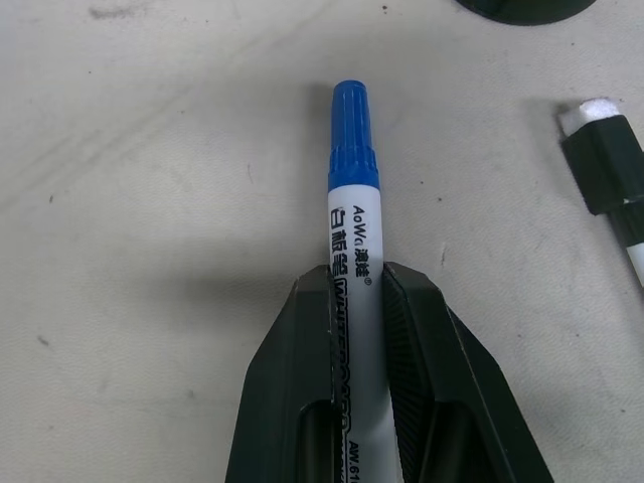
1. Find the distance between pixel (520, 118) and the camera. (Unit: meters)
0.116m
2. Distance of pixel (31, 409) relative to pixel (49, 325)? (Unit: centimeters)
2.0cm
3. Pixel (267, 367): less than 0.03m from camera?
No
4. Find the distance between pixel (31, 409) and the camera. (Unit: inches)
3.7in
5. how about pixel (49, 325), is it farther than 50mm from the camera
Yes
